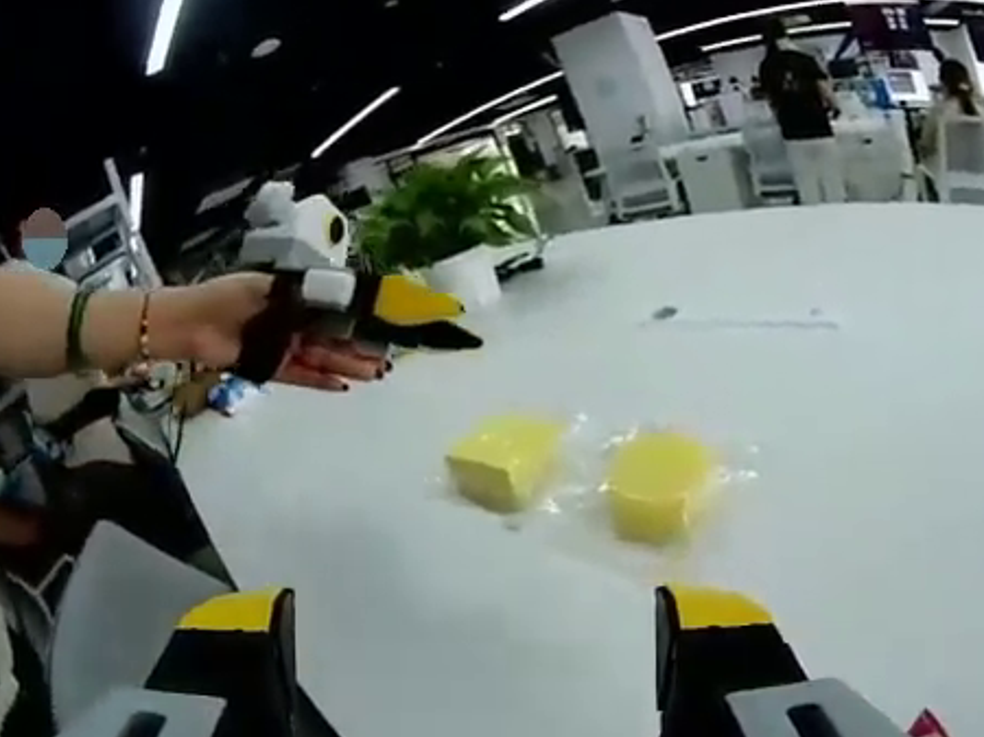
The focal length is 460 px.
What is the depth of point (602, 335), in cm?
61.4
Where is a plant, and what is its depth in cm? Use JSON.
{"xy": [449, 211], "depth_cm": 83.2}
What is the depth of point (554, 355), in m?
0.624
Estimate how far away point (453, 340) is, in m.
0.334
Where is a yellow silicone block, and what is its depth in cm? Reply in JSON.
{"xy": [501, 462], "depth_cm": 38.4}
